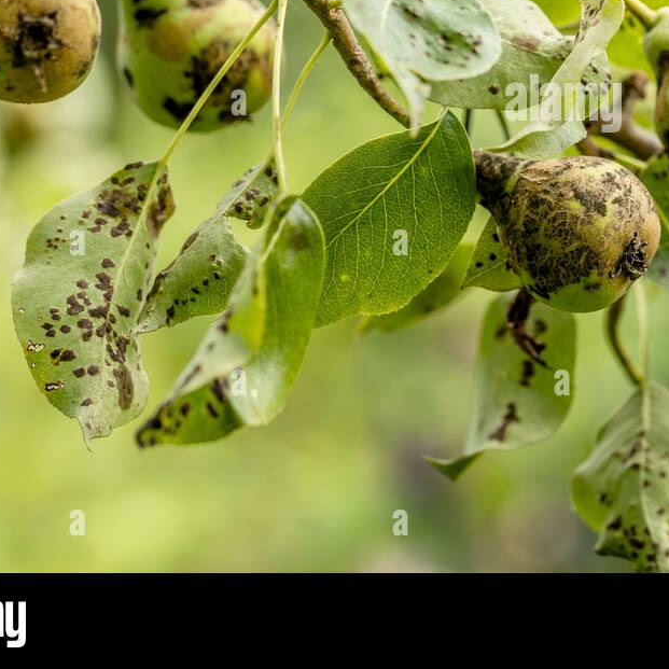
[INFO] the pear fruit at (191, 43) distance from lens (millimeters): 473
[INFO] the green leaf at (93, 296) distance from lens (millimeters): 415
[INFO] the spot at (248, 311) distance from lens (millimeters): 352
[INFO] the spot at (415, 139) distance from lens (millimeters): 411
